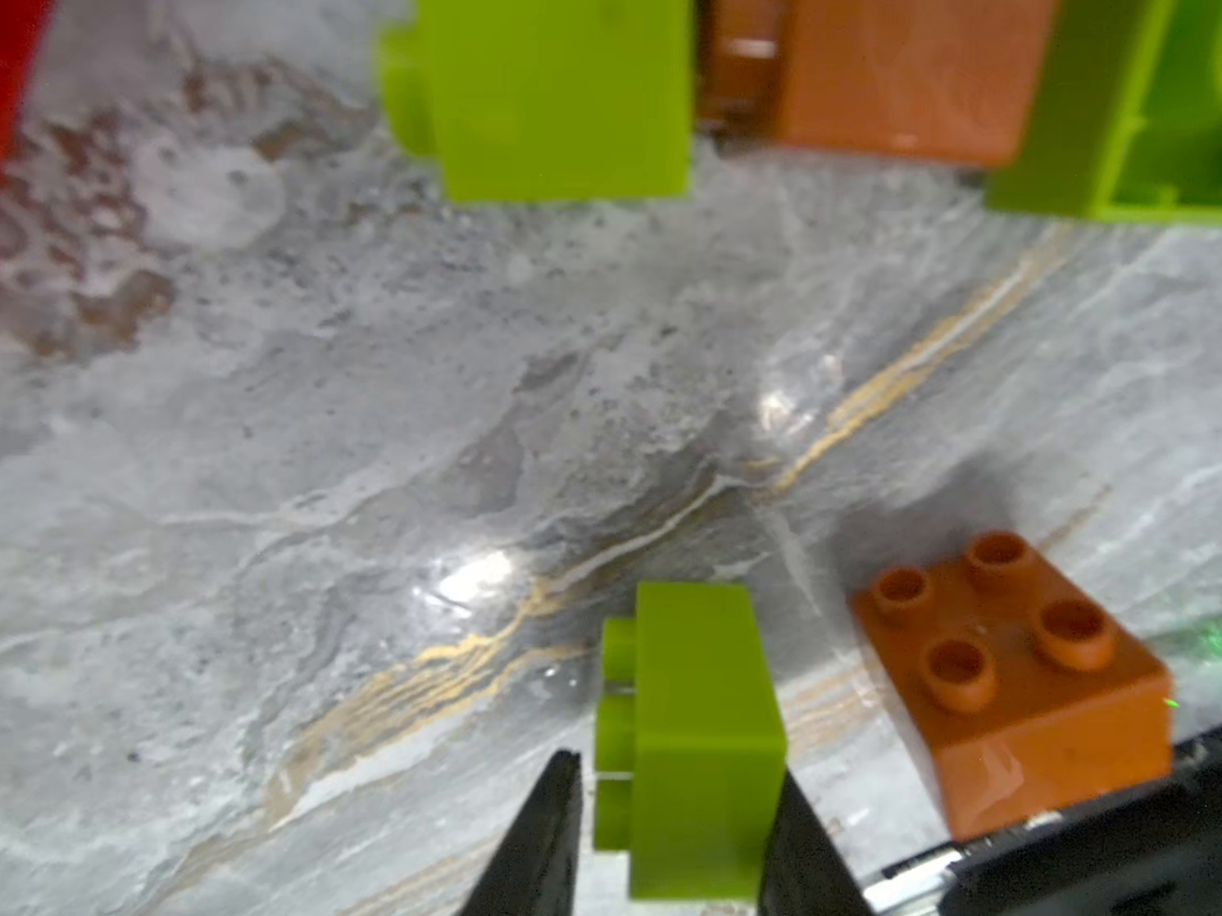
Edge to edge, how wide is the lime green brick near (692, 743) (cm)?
2.6 cm.
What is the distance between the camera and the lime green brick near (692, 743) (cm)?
7.1 cm.
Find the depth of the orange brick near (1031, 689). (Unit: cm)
7.4 cm.
